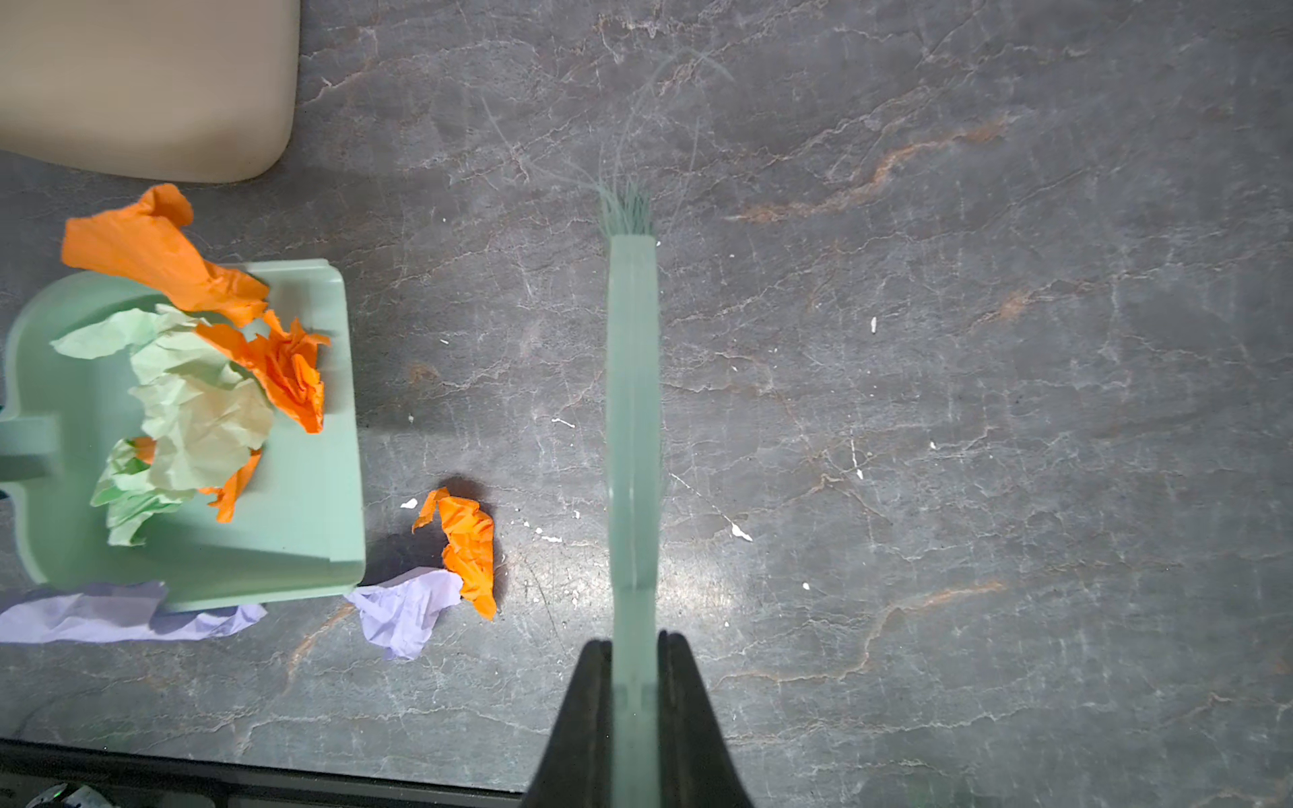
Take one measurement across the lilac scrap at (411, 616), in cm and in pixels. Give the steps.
Physical size ≈ 4.7 cm
Edge pixels: (399, 576), (422, 648)
Size in the image = √((422 − 399)² + (648 − 576)²) = 76 px
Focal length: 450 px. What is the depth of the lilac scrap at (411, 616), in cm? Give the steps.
Depth = focal length × physical size / size in the image = 450 × 4.7 / 76 = 27.8 cm
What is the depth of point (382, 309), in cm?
29.4
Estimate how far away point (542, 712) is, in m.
0.313
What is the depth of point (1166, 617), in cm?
29.2
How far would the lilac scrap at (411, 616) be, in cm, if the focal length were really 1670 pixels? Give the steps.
Depth = focal length × physical size / size in the image = 1670 × 4.7 / 76 = 103.3 cm
